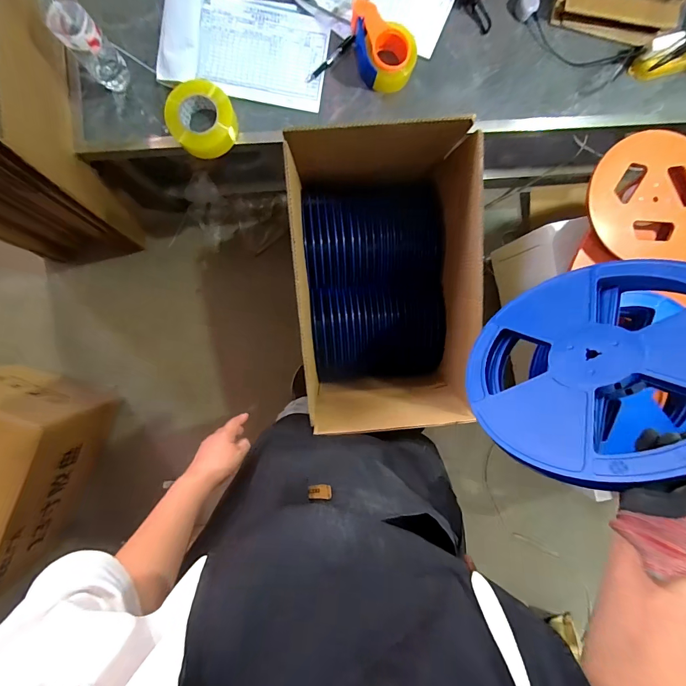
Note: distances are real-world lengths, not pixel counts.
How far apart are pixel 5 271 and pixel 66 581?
144.9cm

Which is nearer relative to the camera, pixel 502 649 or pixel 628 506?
pixel 502 649

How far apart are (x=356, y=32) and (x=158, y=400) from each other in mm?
1216

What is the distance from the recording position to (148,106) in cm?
81.6

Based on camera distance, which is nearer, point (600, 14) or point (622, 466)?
point (622, 466)

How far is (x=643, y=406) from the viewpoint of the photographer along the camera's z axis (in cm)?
69.0

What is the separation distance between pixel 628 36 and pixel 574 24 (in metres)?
0.121

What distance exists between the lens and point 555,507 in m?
1.267

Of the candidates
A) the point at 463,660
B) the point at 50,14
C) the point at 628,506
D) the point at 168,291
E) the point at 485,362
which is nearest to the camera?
the point at 463,660

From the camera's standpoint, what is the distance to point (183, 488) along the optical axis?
0.435 m

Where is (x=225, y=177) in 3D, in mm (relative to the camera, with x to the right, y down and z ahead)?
(-352, -494, 1054)

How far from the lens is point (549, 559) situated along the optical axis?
4.153 feet

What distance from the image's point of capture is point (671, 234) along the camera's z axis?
0.746 meters

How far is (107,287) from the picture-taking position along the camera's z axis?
1288mm

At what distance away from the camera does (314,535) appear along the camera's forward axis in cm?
26.6

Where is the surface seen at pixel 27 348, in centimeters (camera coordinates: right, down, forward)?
(-113.7, 2.1, 127.4)

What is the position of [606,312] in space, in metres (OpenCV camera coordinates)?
(0.371, -0.043, 0.496)

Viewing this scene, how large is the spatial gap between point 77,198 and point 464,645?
99.2cm

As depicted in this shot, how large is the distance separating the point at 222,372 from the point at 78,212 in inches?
26.25

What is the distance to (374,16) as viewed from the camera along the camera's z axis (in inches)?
28.13

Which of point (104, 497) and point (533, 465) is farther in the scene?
point (104, 497)

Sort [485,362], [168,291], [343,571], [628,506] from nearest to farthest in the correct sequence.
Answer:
[343,571] < [628,506] < [485,362] < [168,291]

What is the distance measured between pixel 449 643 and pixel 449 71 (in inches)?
38.90
